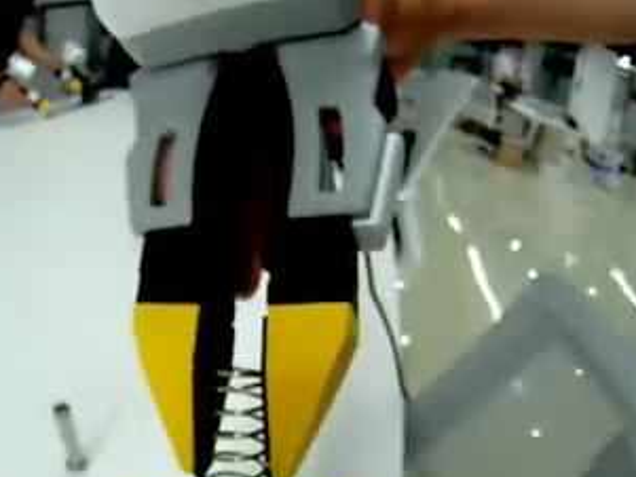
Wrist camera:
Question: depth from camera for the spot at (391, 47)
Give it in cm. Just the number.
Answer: 19

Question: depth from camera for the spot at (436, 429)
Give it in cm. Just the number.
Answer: 33

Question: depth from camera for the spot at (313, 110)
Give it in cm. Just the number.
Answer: 12

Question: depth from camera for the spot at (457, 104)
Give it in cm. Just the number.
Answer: 108

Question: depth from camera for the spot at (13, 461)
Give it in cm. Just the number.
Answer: 22

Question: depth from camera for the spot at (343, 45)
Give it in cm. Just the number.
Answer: 13

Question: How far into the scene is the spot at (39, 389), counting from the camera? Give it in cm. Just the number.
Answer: 28

